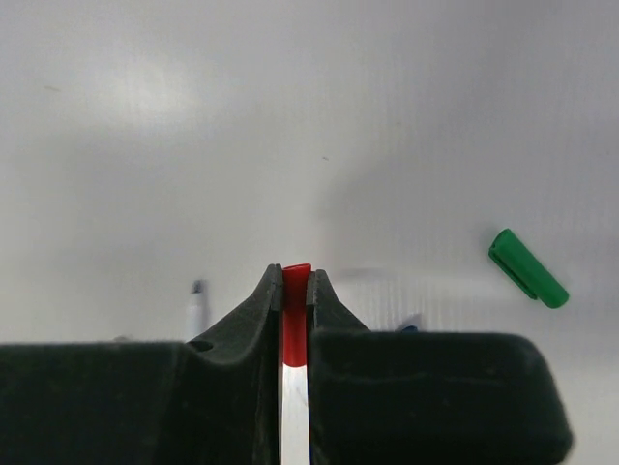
distance from camera to the point at (181, 79):
18.5 cm
depth of the point at (76, 140):
19.7 cm
camera proximity the point at (43, 124) vs the red pen cap at (296, 295):
The red pen cap at (296, 295)
the point at (215, 370) vs the point at (463, 321) nearer:
The point at (215, 370)
range the green cap at (527, 267) to the red pen cap at (296, 295):
10.5 cm
the green cap at (527, 267) distance from viewpoint:
16.8 cm
farthest of the point at (27, 194) and the point at (338, 33):
The point at (27, 194)
